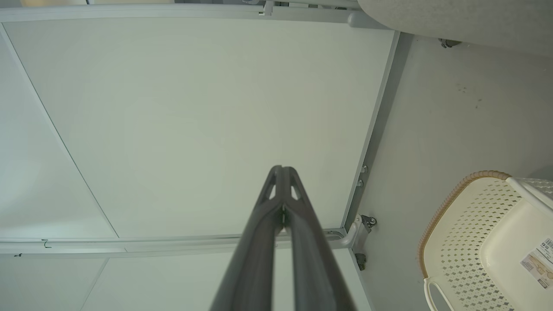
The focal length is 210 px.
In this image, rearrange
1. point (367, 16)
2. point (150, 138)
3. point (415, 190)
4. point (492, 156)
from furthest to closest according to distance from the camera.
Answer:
1. point (150, 138)
2. point (415, 190)
3. point (367, 16)
4. point (492, 156)

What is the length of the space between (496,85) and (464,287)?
1.422 feet

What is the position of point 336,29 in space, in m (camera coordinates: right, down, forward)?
(0.187, -0.384, 0.636)

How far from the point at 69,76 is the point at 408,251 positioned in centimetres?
127.7

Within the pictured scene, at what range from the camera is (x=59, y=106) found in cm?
70.0

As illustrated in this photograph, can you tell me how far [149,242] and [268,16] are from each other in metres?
1.159

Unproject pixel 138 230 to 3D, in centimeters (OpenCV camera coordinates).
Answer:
(-68.7, 37.8, 105.0)

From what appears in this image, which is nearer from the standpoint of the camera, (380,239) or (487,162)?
(487,162)

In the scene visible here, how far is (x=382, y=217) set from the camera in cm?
87.9

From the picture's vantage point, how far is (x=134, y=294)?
0.856 meters

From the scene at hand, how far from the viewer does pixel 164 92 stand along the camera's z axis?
70.6 cm

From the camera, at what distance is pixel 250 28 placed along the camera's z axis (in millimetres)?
624

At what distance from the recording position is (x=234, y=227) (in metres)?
1.082

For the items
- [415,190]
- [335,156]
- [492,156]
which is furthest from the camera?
[335,156]

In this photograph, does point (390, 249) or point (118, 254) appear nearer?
point (390, 249)

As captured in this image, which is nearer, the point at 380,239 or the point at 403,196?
the point at 403,196

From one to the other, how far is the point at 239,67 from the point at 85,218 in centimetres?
102.9

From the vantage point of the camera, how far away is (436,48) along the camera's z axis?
577 mm

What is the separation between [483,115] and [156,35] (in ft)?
2.878

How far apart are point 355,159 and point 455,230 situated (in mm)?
493

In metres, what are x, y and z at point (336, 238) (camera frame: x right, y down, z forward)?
(0.317, 0.429, 1.091)

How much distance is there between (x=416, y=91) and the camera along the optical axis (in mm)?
662

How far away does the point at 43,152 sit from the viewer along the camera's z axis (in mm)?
786
